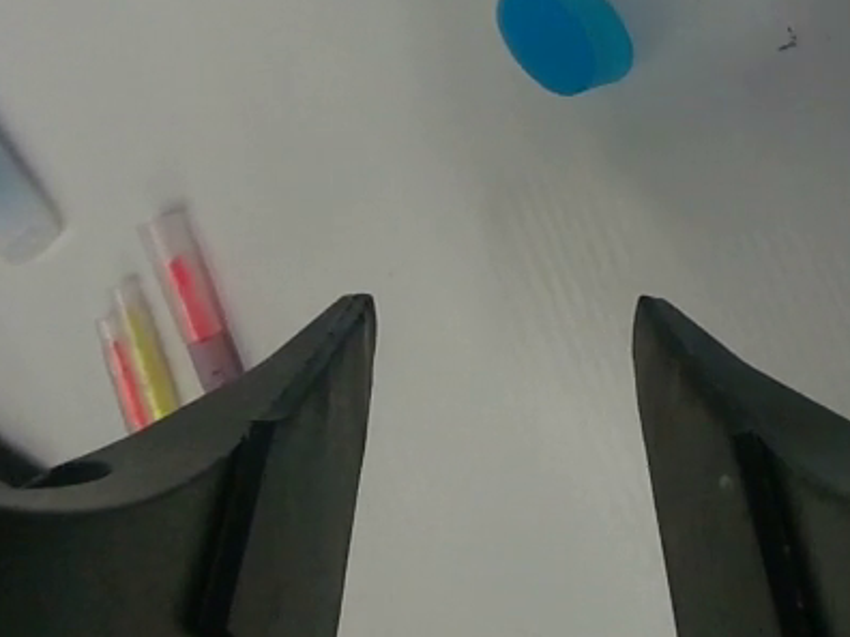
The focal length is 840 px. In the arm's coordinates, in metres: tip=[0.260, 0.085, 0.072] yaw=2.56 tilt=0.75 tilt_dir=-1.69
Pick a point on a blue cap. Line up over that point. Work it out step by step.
Blue cap: pixel (567, 39)
Where the gripper would land: (601, 239)
Error right in the picture: about 0.001 m
Error up in the picture: about 0.048 m
Picture right, in the arm's axes = (cos(yaw), sin(yaw)) = (cos(2.56), sin(2.56)) = (-0.836, 0.549)
Picture up, in the arm's axes = (-sin(yaw), cos(yaw)) = (-0.549, -0.836)
Move = error right * picture right + error up * picture up = 0.001 * (-0.836, 0.549) + 0.048 * (-0.549, -0.836) = (-0.027, -0.040) m
Goal = tip + move = (0.260, 0.085) + (-0.027, -0.040) = (0.233, 0.045) m
Distance to move = sqrt((-0.027)^2 + (-0.040)^2) = 0.048 m
Lined up already (within 0.02 m)? 0.048 >= 0.02, so no
